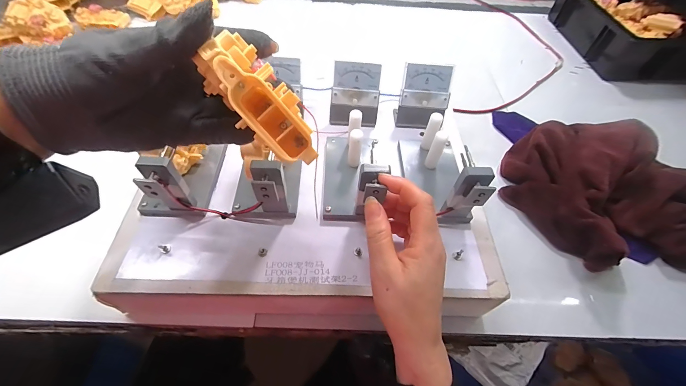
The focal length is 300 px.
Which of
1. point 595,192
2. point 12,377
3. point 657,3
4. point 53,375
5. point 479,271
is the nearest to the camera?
point 479,271

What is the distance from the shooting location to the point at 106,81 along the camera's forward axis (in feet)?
0.552

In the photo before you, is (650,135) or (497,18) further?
(497,18)

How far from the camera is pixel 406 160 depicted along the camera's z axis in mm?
399

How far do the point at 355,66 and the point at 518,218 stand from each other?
0.312 m

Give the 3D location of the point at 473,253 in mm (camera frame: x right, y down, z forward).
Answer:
(139, 65, 322)

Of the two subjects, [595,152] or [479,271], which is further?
[595,152]

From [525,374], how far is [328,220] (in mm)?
558

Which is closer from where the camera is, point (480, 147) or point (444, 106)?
point (444, 106)

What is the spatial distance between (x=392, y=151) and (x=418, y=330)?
23.3 cm

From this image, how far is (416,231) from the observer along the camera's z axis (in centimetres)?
24.9

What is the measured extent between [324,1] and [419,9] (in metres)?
0.245

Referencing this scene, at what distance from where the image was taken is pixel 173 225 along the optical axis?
0.322 metres

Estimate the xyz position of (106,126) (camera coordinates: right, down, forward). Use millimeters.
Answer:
(-147, -42, 189)

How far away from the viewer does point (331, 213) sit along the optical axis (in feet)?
1.089

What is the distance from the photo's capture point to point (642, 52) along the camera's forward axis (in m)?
0.613

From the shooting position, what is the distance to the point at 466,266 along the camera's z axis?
0.315 metres

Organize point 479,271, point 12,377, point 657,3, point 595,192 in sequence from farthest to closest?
point 657,3 → point 12,377 → point 595,192 → point 479,271

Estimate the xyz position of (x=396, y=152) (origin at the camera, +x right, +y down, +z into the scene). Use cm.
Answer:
(7.0, -5.4, 40.1)

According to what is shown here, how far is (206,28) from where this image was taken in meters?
0.166

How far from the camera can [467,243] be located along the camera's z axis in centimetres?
32.9

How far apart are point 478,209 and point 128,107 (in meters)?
0.347

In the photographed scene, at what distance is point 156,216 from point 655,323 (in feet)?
1.956
